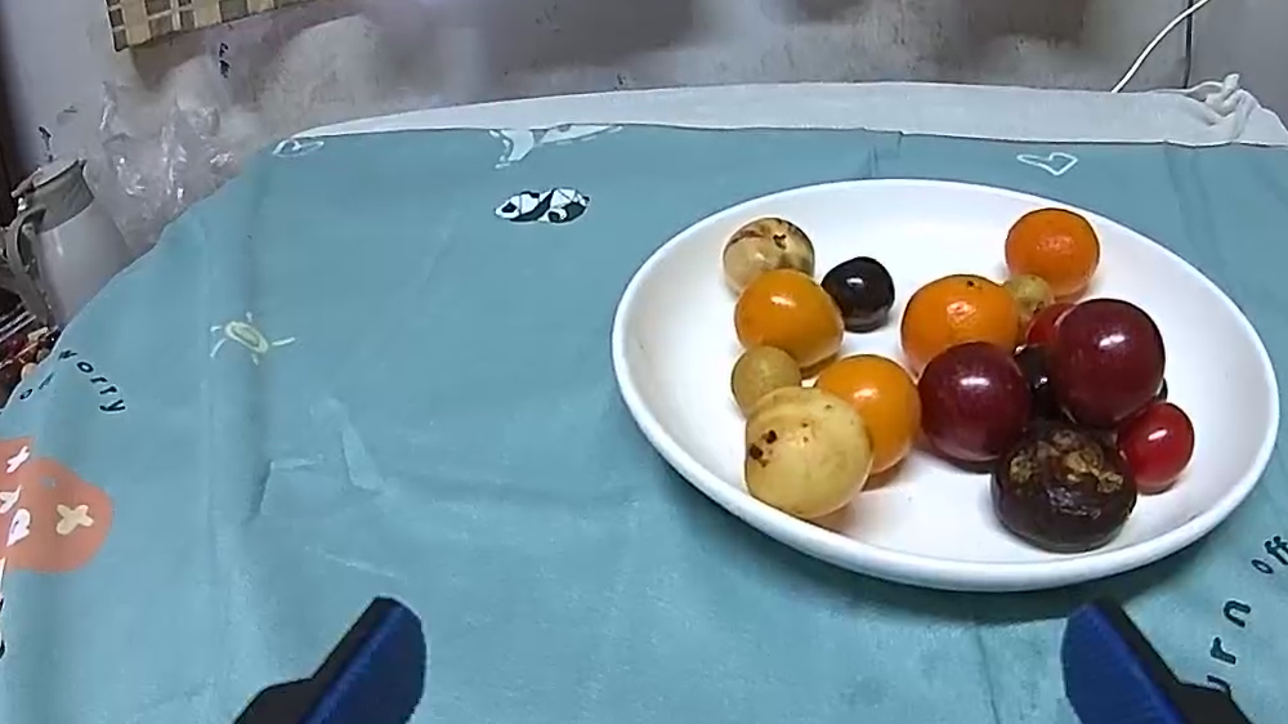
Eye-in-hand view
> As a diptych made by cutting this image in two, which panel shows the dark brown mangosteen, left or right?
right
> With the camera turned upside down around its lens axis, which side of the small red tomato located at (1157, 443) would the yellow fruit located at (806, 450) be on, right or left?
right
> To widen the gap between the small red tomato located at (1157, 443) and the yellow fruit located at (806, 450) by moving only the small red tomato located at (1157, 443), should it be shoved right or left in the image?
right
